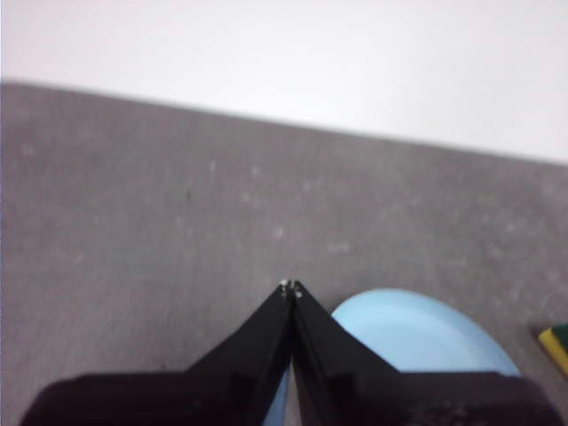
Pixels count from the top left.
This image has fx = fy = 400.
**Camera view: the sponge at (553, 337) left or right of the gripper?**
right

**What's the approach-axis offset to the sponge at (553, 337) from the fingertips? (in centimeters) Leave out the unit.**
25

